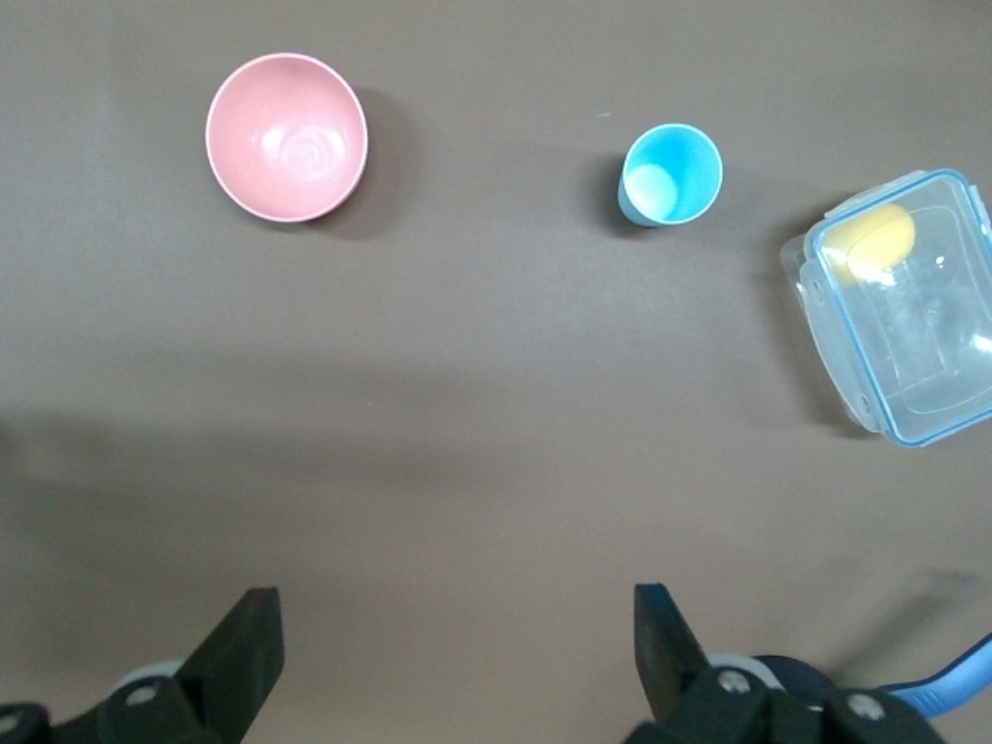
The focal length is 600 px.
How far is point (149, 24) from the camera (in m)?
0.529
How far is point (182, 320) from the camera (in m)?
0.554
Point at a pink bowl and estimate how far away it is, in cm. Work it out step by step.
Pixel: (287, 132)
Edge pixels: (286, 53), (286, 220)
Size in the image = 220 − 53 = 167 px
Physical size ≈ 13.4 cm
Distance = focal length × physical size / size in the image = 600 × 13.4 / 167 = 48.1 cm
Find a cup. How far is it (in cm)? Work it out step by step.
Pixel: (673, 166)
Edge pixels: (670, 124), (670, 223)
Size in the image = 223 − 124 = 99 px
Physical size ≈ 8.6 cm
Distance = focal length × physical size / size in the image = 600 × 8.6 / 99 = 52.1 cm
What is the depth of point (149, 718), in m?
0.097
